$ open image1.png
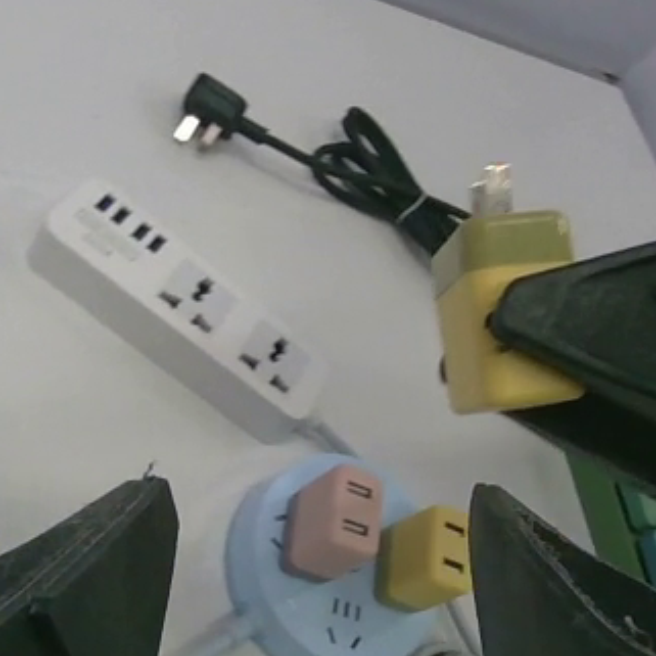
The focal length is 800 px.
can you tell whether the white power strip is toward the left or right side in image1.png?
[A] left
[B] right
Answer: A
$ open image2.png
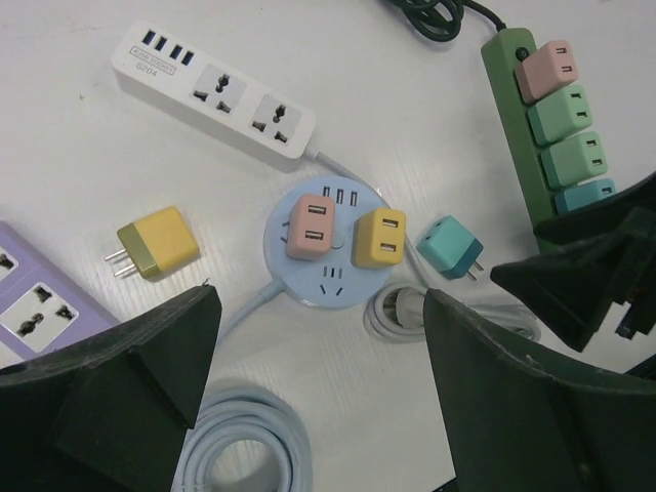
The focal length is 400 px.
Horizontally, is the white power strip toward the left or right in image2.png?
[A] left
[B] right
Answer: A
